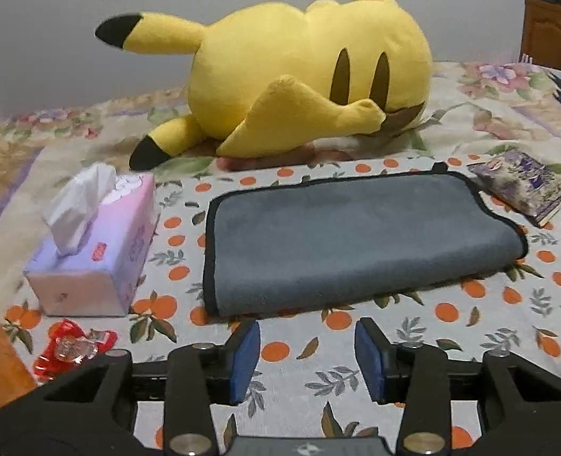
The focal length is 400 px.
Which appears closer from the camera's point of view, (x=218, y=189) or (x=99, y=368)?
(x=99, y=368)

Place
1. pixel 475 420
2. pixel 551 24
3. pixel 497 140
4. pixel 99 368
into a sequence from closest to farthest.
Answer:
pixel 99 368, pixel 475 420, pixel 497 140, pixel 551 24

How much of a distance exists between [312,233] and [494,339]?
19.3 centimetres

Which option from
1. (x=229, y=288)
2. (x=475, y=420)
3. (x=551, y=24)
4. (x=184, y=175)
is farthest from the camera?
(x=551, y=24)

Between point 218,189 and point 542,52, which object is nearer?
point 218,189

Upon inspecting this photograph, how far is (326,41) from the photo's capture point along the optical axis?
1.776 feet

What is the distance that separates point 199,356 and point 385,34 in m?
0.566

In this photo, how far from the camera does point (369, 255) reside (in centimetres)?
34.1

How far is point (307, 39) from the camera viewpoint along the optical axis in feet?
1.765

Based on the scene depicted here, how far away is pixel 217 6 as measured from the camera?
1.398 m

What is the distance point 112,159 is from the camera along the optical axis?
62.9 cm

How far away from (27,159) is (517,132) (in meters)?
0.921

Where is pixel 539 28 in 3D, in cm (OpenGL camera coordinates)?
(119.1, 95.1, -138.8)

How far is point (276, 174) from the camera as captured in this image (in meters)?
0.510

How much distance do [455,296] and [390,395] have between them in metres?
0.258

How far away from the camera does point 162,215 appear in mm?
451

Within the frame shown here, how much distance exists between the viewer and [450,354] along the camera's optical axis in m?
0.272

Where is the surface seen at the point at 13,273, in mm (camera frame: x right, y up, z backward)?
(-306, -49, -373)

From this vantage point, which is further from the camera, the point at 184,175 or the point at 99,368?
the point at 184,175

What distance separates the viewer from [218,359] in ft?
0.329

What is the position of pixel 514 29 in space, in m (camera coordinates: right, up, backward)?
(1.125, 0.990, -1.513)

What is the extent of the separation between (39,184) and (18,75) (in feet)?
4.296

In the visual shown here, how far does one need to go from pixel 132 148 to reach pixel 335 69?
0.374 m
